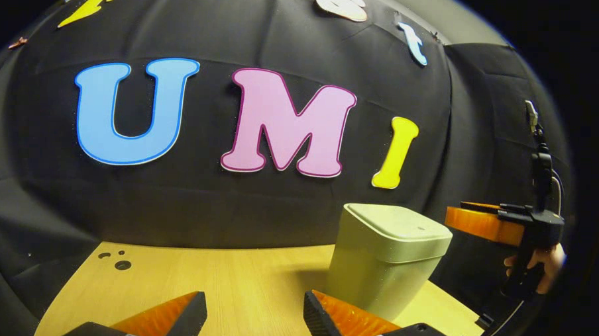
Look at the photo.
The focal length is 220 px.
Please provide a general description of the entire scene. The photo shows a light wooden table in front of a black fabric backdrop decorated with colourful letters spelling UMI. A pale green bin stands on the table, and a hand holds a gripper device with orange fingers at the right. The jaws of another gripper are visible along the bottom edge.
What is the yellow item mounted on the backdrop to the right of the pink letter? A letter I
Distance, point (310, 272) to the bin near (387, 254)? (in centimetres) around 36.0 centimeters
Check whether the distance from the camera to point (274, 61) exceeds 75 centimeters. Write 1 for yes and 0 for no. 0
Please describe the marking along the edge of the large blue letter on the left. The blue letter has a thin, darker blue outline running just inside its edge.
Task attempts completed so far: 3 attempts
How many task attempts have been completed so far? 3 attempts
